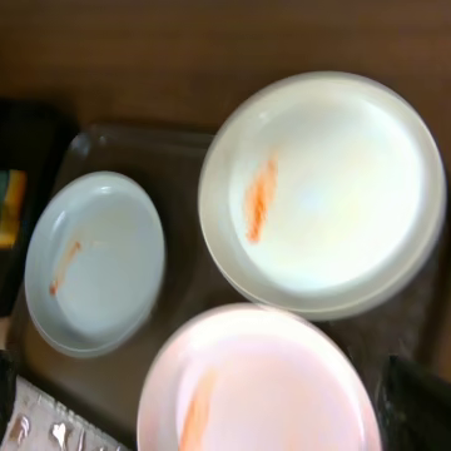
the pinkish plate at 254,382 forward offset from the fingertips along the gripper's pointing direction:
17.7 cm
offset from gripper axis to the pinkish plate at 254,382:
4.8 cm to the right, then 18.5 cm down
